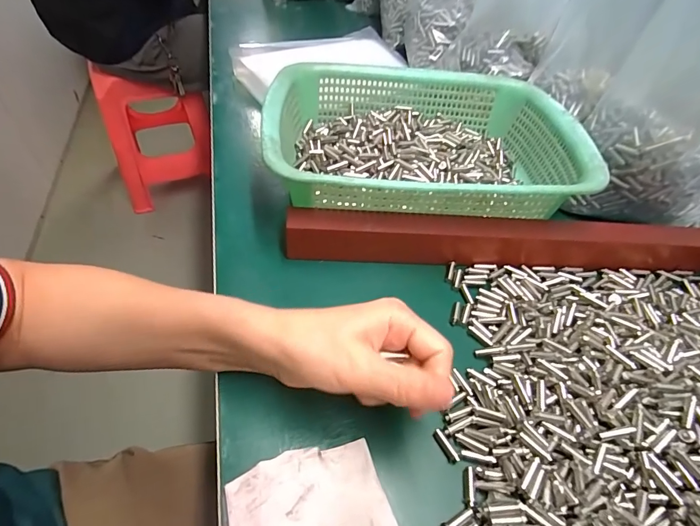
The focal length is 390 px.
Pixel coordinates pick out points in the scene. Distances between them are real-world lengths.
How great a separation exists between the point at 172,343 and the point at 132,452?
0.26m

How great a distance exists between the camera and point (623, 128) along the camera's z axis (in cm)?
35.4

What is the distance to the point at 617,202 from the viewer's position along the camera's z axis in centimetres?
38.5

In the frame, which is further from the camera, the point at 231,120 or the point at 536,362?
the point at 231,120

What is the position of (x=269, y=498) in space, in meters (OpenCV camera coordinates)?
(-0.044, 0.129, 0.215)

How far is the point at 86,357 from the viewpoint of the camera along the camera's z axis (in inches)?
10.66

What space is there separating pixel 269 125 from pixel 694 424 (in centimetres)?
36.8

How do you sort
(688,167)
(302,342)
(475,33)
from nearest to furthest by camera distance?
(302,342)
(688,167)
(475,33)

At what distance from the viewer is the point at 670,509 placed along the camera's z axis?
0.22m

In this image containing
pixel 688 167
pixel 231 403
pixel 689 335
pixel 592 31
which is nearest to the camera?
pixel 231 403

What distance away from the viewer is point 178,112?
1579 mm

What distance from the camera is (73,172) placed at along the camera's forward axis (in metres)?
1.52

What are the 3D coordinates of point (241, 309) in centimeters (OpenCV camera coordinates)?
(-6.5, 2.8, 23.5)

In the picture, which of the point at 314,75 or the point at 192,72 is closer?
the point at 314,75

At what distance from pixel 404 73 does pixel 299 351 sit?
1.204 feet

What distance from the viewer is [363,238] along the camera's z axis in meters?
0.32

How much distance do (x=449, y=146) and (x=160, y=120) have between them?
1520 mm

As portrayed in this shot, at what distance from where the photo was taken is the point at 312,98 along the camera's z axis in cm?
45.1

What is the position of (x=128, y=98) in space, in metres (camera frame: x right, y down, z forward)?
(-0.679, -0.506, 1.203)

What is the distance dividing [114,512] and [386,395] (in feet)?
1.03

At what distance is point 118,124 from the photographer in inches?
48.80

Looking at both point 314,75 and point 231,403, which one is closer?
point 231,403

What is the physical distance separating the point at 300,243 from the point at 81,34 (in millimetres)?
1123
